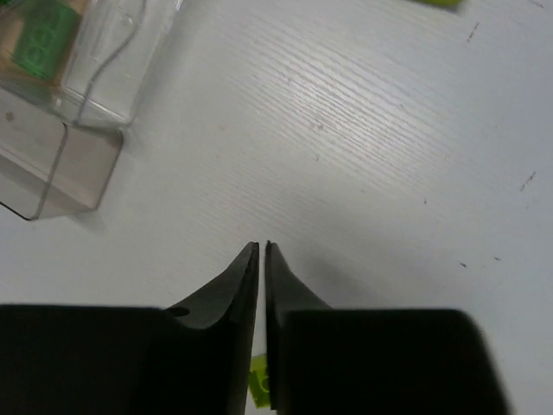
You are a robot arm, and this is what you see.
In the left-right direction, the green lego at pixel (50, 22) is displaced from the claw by 179 millimeters to the left.
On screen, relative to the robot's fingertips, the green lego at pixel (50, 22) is higher.
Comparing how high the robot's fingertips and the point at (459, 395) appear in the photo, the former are higher.
